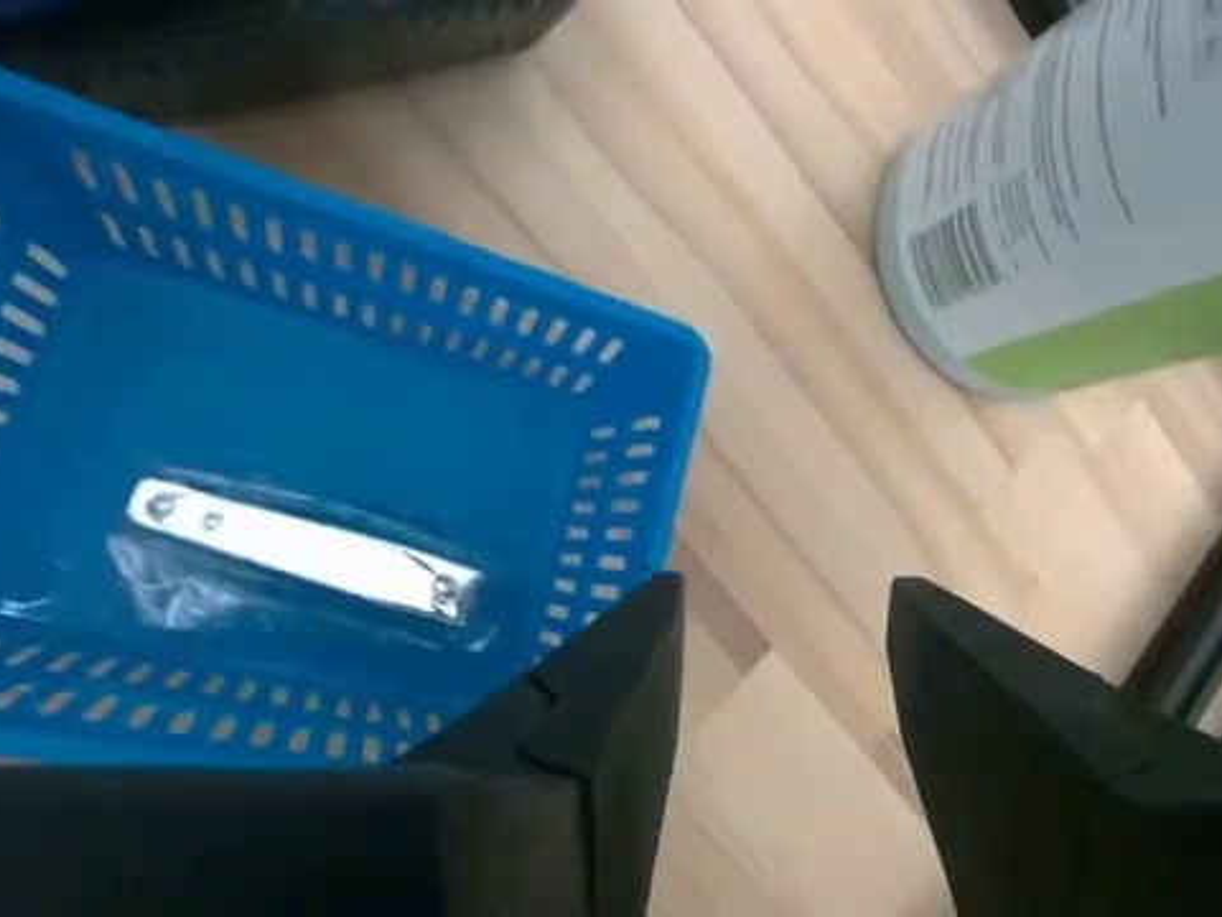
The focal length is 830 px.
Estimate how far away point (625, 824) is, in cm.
7.0
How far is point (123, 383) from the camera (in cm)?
19.3
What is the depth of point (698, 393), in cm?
19.3
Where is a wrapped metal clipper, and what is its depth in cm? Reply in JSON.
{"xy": [301, 554], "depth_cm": 19.7}
